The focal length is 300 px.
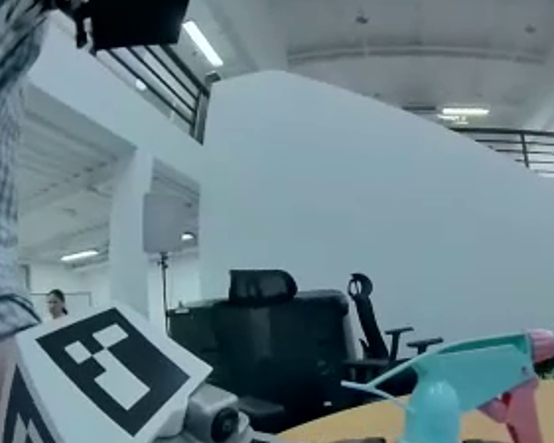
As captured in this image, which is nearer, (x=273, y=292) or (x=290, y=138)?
(x=273, y=292)

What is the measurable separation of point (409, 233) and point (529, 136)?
2.97 m

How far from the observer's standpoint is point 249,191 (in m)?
3.07

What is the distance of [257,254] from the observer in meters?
2.85

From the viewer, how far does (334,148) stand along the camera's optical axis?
286.2 cm

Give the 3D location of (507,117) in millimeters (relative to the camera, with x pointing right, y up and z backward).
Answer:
(3663, 2085, -4124)

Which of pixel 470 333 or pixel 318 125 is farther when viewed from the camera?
pixel 318 125

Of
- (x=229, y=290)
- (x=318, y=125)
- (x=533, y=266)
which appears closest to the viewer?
(x=229, y=290)

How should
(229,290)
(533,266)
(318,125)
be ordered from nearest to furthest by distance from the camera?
(229,290), (533,266), (318,125)

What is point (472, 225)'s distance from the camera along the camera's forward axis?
2.23 metres

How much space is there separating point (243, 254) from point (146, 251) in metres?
0.92

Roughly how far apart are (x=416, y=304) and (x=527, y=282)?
3.533 ft

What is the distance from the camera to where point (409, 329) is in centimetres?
202.4

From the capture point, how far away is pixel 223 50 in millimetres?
4293

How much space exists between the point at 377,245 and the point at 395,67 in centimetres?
350.4

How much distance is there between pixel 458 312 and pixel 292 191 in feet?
6.07

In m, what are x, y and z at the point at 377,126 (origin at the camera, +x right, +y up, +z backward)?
(0.881, 0.931, -2.784)

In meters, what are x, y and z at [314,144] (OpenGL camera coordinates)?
(0.324, 0.731, -2.949)

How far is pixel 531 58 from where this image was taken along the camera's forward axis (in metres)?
3.33

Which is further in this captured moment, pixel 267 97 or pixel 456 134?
pixel 267 97

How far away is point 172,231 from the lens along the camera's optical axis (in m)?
2.35

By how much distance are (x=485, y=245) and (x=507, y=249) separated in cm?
21.8

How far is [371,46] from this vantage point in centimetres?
433.1
